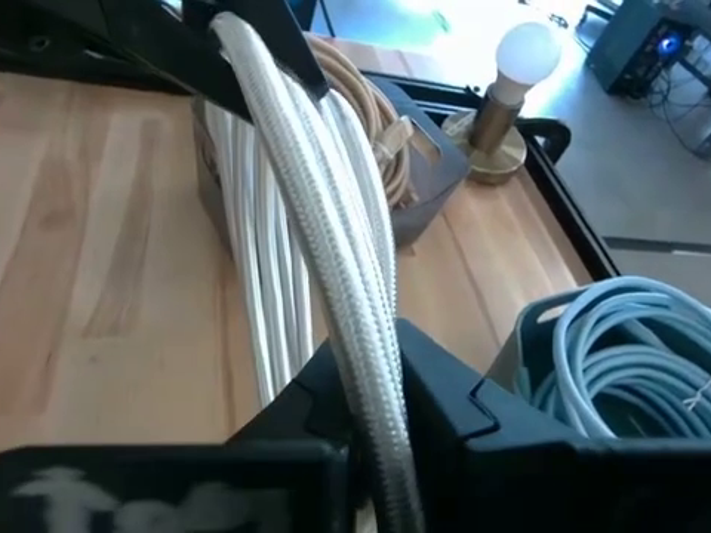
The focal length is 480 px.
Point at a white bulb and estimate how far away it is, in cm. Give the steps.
Pixel: (528, 49)
Edges: (498, 44), (544, 79)
Size in the image = √((544 - 498)² + (79 - 44)²) = 58 px
Physical size ≈ 5.3 cm
Distance from the camera = focal length × physical size / size in the image = 480 × 5.3 / 58 = 43.9 cm
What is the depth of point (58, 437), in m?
0.26
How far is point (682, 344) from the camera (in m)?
0.33
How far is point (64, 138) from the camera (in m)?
0.41
